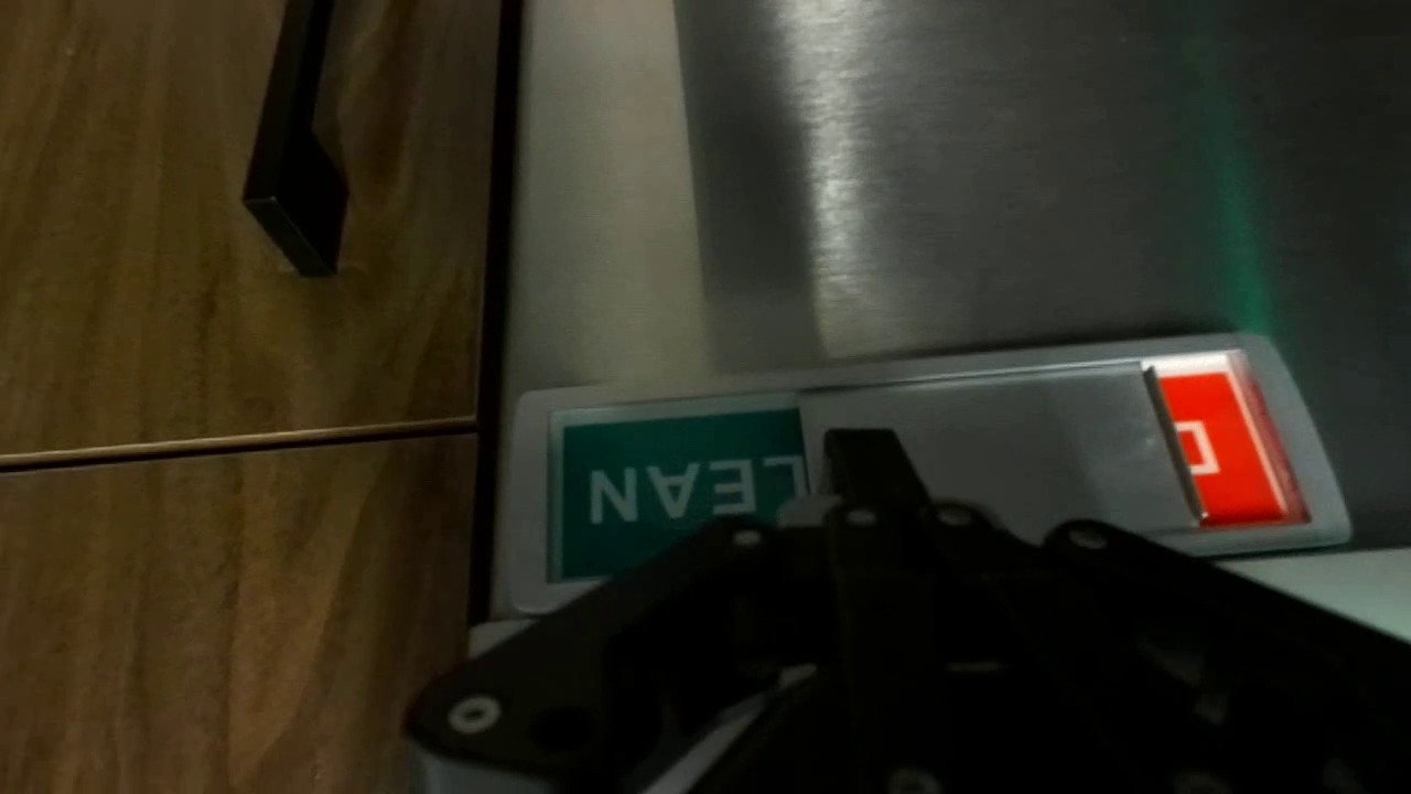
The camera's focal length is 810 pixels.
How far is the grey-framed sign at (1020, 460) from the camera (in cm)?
17.8
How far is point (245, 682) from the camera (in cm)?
19.1
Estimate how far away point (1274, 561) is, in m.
0.164
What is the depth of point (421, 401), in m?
0.222
